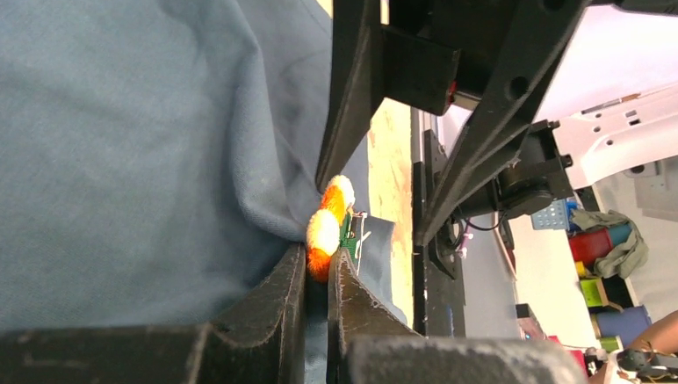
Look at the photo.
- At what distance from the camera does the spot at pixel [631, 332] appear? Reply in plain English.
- Looks like 82.7 in.
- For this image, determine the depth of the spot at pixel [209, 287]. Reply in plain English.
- 6.2 in.
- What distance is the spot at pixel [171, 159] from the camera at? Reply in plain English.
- Approximately 6.1 in.
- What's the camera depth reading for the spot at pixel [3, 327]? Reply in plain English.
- 3.9 in or so.
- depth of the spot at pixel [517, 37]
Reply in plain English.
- Around 5.6 in.
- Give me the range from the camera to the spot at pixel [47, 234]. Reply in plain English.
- Roughly 4.4 in.
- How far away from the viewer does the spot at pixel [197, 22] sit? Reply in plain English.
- The camera is 7.0 in from the spot at pixel [197, 22].
